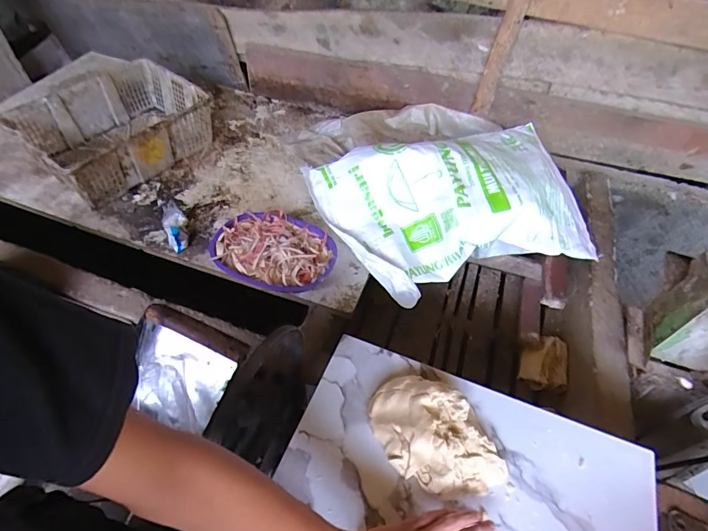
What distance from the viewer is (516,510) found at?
0.55m

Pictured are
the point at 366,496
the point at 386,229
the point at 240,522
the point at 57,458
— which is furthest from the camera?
the point at 386,229

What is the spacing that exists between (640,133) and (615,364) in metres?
0.85

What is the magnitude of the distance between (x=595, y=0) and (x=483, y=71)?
32.7 cm

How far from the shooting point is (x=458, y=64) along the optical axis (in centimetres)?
132.4

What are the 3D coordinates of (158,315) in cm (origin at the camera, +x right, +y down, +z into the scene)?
(-27.9, 7.1, 59.3)

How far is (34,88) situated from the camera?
1.37m

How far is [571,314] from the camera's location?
3.779ft

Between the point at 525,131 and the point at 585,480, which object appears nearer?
the point at 585,480

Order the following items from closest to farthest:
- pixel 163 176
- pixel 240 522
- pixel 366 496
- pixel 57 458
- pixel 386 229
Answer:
pixel 57 458 → pixel 240 522 → pixel 366 496 → pixel 386 229 → pixel 163 176

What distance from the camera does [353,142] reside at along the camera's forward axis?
4.165ft

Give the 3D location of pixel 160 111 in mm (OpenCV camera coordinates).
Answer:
(-604, -482, 1302)

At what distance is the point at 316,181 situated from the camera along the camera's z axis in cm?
103.8

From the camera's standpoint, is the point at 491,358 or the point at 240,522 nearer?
the point at 240,522

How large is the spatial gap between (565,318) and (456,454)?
0.78 metres

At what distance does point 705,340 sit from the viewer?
2.650 ft

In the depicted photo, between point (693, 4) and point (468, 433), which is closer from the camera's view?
point (468, 433)

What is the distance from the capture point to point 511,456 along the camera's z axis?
1.946ft

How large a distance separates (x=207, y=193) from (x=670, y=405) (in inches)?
48.61

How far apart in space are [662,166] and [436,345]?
3.312 feet

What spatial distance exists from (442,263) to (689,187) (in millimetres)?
1005

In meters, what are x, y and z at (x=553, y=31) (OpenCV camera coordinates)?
(0.574, -0.675, 1.200)

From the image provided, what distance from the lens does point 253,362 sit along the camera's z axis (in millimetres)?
539
